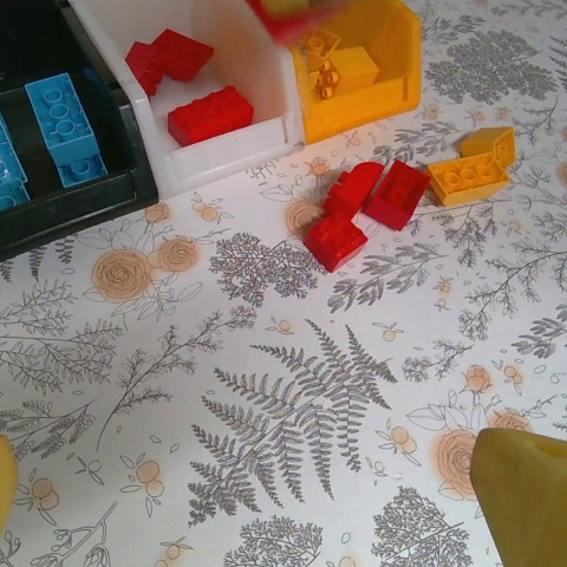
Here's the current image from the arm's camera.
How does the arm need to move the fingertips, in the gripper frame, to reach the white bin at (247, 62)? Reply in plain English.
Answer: 0.7 centimeters right, 7.2 centimeters up and 32.5 centimeters forward, relative to the hand.
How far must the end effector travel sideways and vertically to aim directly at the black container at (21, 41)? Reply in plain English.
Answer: It needs 16.6 centimeters left and 8.7 centimeters up.
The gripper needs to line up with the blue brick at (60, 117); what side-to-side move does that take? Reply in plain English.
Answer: Should be 11.9 centimeters left.
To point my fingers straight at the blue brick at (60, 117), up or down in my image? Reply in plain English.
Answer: Shift up, then it points at the blue brick at (60, 117).
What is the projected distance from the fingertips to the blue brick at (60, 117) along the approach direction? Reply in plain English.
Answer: About 25.5 centimeters, forward only.
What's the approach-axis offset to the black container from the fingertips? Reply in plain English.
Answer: That'd be 32.5 centimeters.
